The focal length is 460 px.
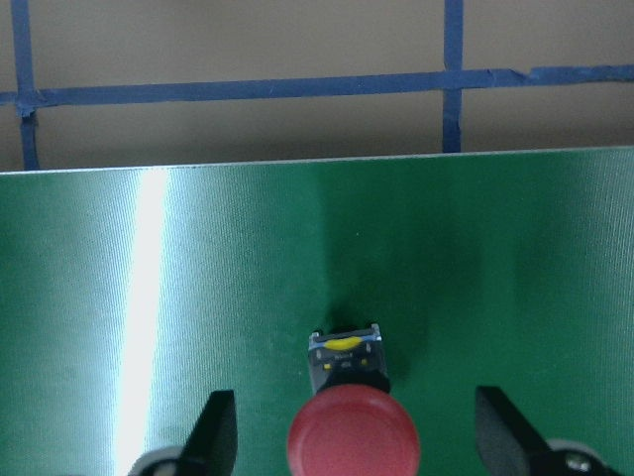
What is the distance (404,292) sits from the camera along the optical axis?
0.653ft

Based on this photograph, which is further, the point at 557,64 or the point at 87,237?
the point at 557,64

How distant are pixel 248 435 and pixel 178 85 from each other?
7.39 inches

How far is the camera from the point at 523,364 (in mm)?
198

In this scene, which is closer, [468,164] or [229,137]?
[468,164]

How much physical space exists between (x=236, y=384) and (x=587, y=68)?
0.242m

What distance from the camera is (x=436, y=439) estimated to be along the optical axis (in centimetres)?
20.3

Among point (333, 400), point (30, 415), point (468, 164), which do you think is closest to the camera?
point (333, 400)

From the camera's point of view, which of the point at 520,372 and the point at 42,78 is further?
the point at 42,78

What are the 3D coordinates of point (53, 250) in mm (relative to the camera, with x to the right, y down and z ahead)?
(-119, 5, 206)

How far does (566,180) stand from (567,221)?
1.7 cm

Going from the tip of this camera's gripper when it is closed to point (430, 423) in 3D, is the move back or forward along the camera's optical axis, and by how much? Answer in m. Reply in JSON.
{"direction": "forward", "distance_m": 0.042}

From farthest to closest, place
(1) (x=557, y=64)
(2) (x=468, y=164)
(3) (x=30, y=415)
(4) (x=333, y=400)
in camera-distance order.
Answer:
1. (1) (x=557, y=64)
2. (3) (x=30, y=415)
3. (2) (x=468, y=164)
4. (4) (x=333, y=400)

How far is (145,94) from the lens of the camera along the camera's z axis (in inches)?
10.20

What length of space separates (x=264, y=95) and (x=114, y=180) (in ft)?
0.320

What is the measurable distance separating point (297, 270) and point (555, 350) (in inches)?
4.57

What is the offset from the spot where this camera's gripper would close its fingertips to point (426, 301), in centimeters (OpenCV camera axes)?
(3.5, -3.1, 3.8)

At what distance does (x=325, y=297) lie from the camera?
0.661 ft

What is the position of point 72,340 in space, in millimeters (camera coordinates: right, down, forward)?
(-113, 46, 210)

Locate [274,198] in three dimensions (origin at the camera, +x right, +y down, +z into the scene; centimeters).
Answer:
(-1.9, -1.7, 19.7)

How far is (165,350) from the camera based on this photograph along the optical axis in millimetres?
209

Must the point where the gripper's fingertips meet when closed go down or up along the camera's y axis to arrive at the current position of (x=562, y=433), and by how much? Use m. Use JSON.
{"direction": "down", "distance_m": 0.027}

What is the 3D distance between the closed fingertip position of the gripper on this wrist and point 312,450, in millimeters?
21

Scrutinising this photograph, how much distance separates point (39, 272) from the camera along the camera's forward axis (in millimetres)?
208

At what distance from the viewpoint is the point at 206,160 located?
10.32 inches

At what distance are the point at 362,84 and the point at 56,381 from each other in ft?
0.698

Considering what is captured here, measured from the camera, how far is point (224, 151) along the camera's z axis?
26.1 centimetres
